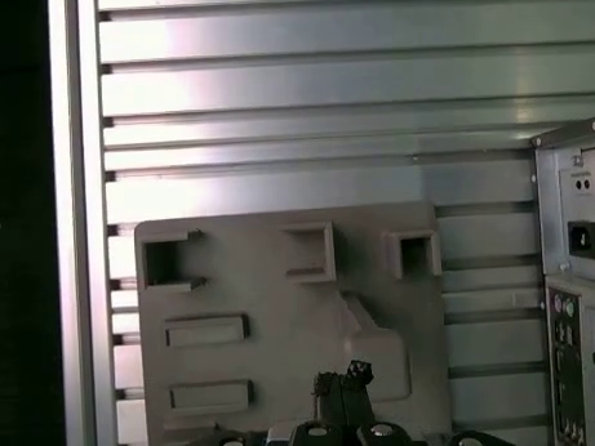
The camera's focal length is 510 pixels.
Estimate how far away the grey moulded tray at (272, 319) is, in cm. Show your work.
Actual size ≈ 21.7 cm
Edge pixels: (141, 341), (442, 321)
Apparent size = √((442 − 141)² + (341 − 321)²) = 302 px
Distance from the camera = focal length × actual size / apparent size = 510 × 21.7 / 302 = 36.6 cm
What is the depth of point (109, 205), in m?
0.374
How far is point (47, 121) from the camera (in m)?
1.183
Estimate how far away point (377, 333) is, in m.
0.236
